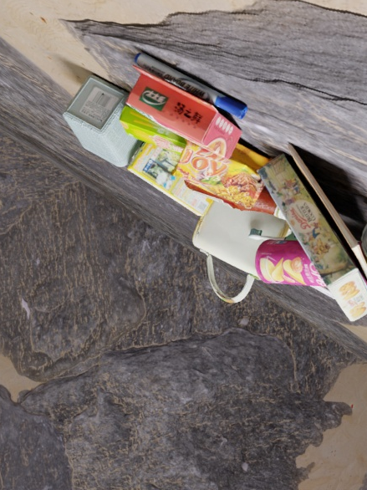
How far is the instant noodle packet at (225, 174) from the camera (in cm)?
102.5
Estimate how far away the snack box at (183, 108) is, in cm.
91.8
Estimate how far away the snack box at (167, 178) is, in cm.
119.9
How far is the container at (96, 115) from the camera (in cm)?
115.6
